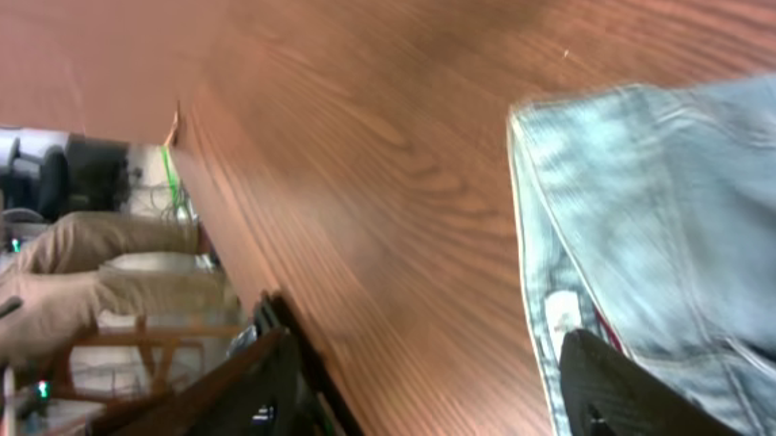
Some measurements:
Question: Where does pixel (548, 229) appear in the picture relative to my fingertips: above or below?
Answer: above

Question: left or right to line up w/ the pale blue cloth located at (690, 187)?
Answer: right

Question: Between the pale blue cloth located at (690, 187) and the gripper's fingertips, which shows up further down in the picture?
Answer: the gripper's fingertips

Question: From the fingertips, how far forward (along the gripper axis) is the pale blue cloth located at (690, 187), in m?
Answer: 0.129

